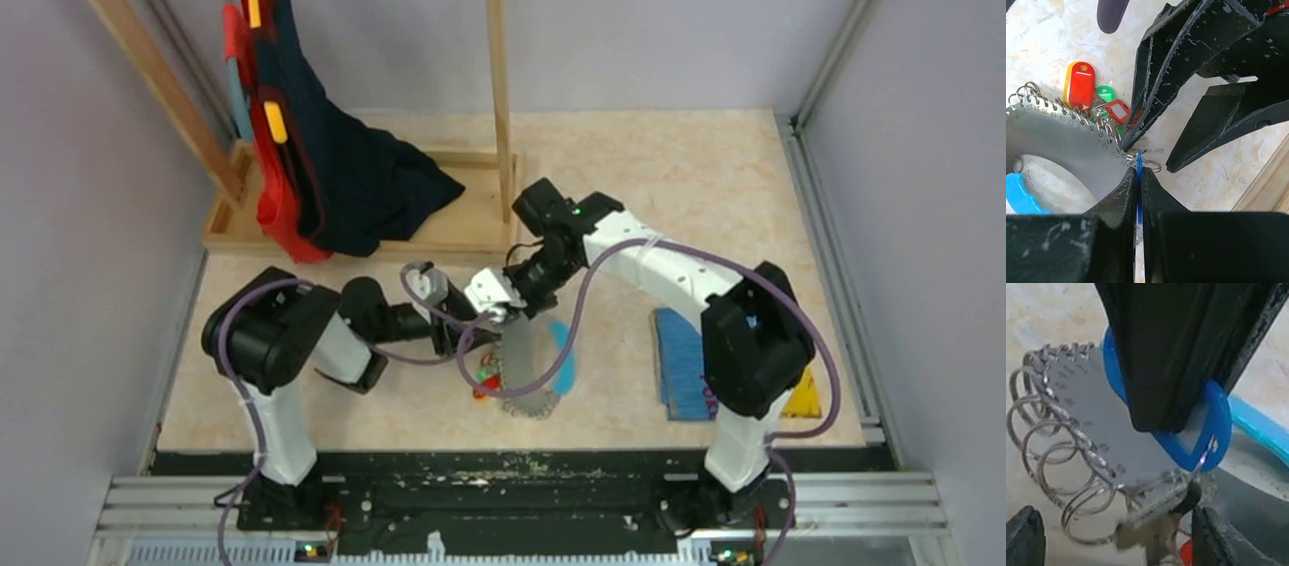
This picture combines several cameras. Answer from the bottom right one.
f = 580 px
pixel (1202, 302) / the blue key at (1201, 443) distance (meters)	0.032
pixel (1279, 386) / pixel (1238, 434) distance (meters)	0.047
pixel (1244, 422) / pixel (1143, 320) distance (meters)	0.146
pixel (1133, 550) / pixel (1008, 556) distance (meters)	0.129
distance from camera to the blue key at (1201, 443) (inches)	4.9
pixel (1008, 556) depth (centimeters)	10.4
